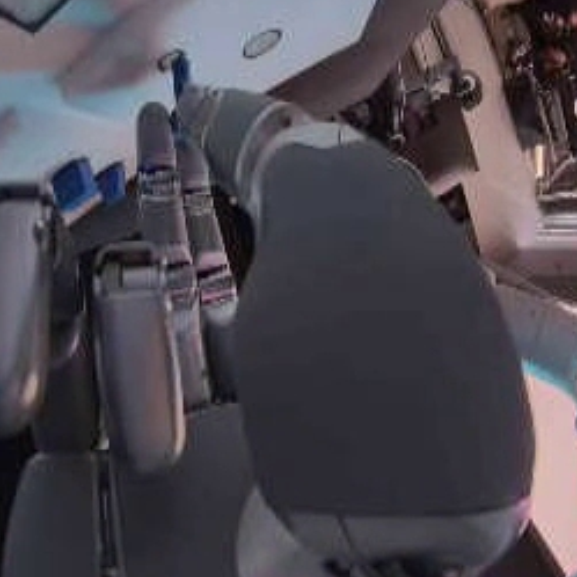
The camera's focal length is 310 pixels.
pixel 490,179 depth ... 252 cm
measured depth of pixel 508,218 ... 264 cm
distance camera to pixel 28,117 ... 9 cm
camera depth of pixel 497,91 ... 230 cm
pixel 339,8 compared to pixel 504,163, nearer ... pixel 339,8
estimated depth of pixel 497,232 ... 267 cm
